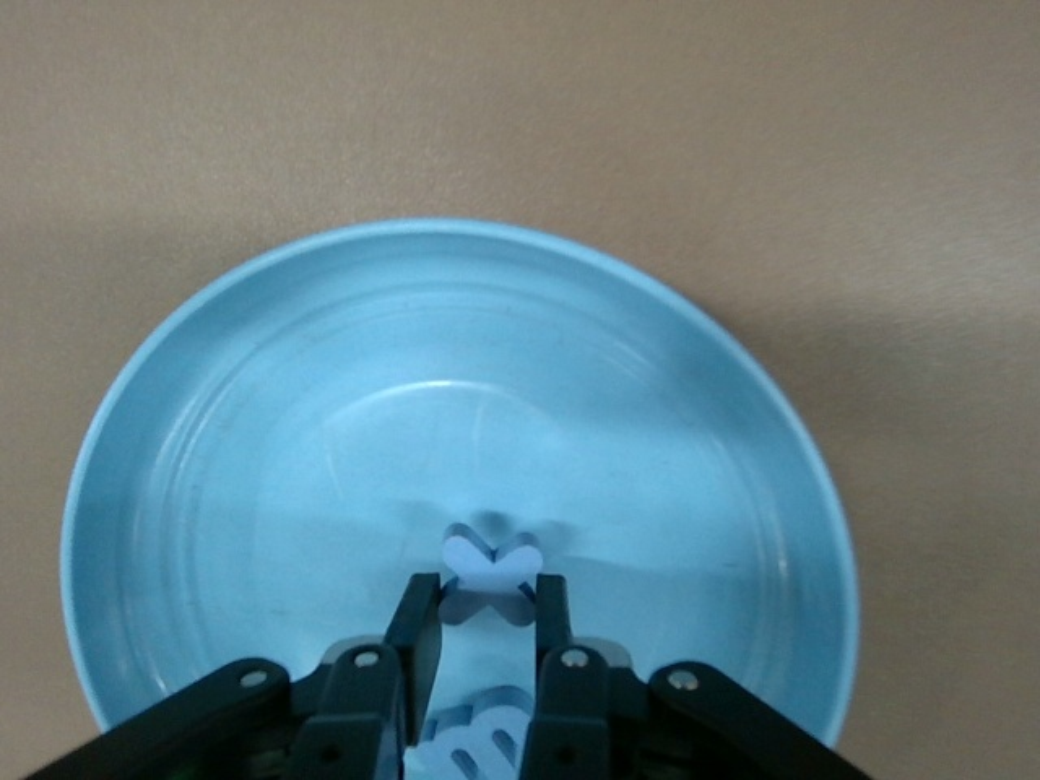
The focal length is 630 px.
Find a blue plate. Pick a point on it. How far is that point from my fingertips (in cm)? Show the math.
Where the fingertips would meet: pixel (485, 635), depth ≈ 16.4 cm
Blue plate: pixel (384, 382), depth ≈ 16.8 cm
Ahead = object depth - fingertip depth = 16.8 - 16.4 = 0.4 cm
Right of the fingertips ≈ -2.7 cm
Down from the fingertips ≈ -6.6 cm
Straight-line distance = √(ahead² + right² + down²) = √(0.4² + (-2.7)² + (-6.6)²) = 7.1 cm
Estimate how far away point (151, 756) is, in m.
0.090
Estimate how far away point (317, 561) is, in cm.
17.9
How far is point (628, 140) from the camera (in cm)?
15.8
